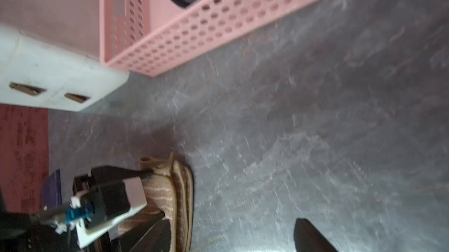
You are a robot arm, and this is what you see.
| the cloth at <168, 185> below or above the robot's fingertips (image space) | above |
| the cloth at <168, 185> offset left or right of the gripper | 0.095 m left |
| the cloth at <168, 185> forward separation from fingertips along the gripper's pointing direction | 0.144 m |
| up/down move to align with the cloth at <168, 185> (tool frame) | 0.105 m down |
